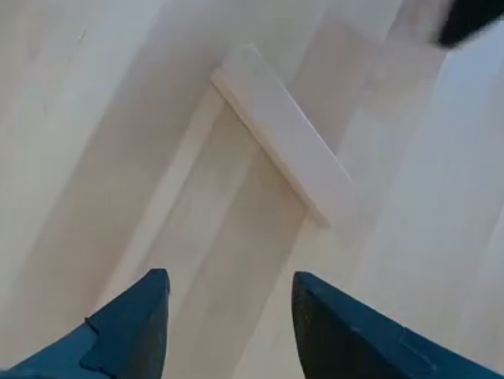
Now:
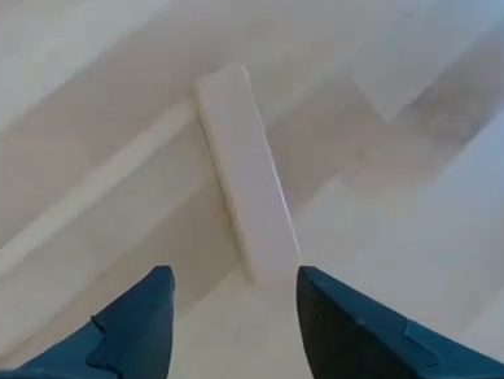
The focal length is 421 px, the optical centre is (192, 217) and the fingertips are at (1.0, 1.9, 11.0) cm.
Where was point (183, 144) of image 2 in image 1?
[223, 130]
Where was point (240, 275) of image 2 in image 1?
[312, 223]
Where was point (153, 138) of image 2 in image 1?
[196, 133]
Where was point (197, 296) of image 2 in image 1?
[285, 251]
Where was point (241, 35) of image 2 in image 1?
[235, 15]
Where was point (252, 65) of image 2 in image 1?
[255, 40]
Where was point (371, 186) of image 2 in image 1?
[388, 103]
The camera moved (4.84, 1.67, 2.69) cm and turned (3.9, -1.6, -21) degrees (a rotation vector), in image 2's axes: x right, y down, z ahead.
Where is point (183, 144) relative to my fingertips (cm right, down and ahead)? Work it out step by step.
In image 1: (223, 130)
Lens distortion: small
With the camera's turn undone = (223, 130) rotated by (-3.9, 1.6, 21) degrees = (258, 177)
Disparity in x = 258 - 183 = 75 px
Pixels from centre = 258 - 192 = 66 px
Depth = (focal length * move right - pixels from centre * move ahead) / disparity = (421 * 4.84 - 66 * 2.69) / 75 = (2037.64 - 177.54) / 75 = 1860.1 / 75 = 24.8 cm
Right of the camera = (x - centre x) * depth / focal length = (183 - 192) * 24.8 / 421 = -0.5 cm
Down from the camera = (y - centre y) * depth / focal length = (144 - 217) * 24.8 / 421 = -4.3 cm
From the fingertips = (right, down, depth) - fingertips = (-0.5, -4.3, 24.8) - (1.0, 1.9, 11.0) = (-1.5, -6.2, 13.8) cm
Would the fingertips close on that exact spot? no
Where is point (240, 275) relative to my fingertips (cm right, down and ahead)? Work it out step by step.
In image 1: (312, 223)
Lens distortion: small
With the camera's turn undone = (312, 223) rotated by (-3.9, 1.6, 21) degrees = (310, 297)
Disparity in x = 310 - 240 = 70 px
Pixels from centre = 310 - 192 = 118 px
Depth = (focal length * move right - pixels from centre * move ahead) / disparity = (421 * 4.84 - 118 * 2.69) / 70 = (2037.64 - 317.42) / 70 = 1720.22 / 70 = 24.6 cm
Right of the camera = (x - centre x) * depth / focal length = (240 - 192) * 24.6 / 421 = 2.8 cm
Down from the camera = (y - centre y) * depth / focal length = (275 - 217) * 24.6 / 421 = 3.4 cm
From the fingertips = (right, down, depth) - fingertips = (2.8, 3.4, 24.6) - (1.0, 1.9, 11.0) = (1.8, 1.5, 13.6) cm
Would the fingertips close on that exact spot? no
